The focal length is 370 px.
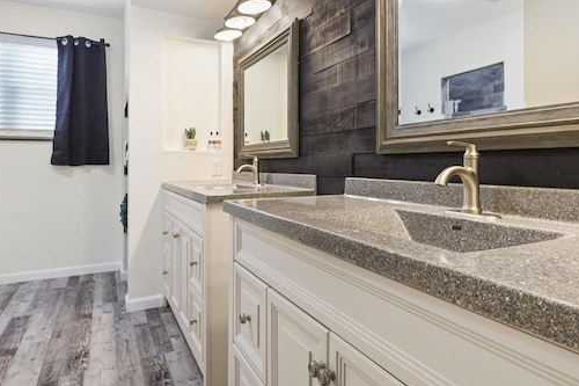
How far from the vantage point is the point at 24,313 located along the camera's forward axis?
2.53 meters

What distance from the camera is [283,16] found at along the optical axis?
2.05 m

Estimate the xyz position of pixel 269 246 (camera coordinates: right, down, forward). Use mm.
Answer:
(-56, 145, 999)

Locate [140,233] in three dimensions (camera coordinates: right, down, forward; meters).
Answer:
(-1.09, 0.30, 2.65)

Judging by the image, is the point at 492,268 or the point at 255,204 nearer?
the point at 492,268

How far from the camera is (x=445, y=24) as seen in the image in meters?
1.16

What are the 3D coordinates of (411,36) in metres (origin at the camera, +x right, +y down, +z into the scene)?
(0.41, -0.53, 1.24)

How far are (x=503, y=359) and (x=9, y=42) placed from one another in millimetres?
4039

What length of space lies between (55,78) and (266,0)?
2.34m

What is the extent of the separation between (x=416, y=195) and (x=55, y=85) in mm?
3442

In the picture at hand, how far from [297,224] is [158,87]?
223cm

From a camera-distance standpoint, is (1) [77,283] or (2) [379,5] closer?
(2) [379,5]

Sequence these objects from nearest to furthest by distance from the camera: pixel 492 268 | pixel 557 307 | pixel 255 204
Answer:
pixel 557 307 → pixel 492 268 → pixel 255 204

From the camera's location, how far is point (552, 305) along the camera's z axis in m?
0.36

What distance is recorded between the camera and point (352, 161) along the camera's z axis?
59.9 inches

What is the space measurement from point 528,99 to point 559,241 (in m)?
0.43

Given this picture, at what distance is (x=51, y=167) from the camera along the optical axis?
3.27m

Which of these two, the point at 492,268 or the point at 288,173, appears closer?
the point at 492,268

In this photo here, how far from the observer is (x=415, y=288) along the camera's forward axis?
1.73 feet

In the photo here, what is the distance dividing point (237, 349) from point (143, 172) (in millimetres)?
1797

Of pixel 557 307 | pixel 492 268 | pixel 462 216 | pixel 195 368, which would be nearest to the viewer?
pixel 557 307

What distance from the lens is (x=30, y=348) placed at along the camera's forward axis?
6.70 feet

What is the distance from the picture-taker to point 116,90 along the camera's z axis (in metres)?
3.46
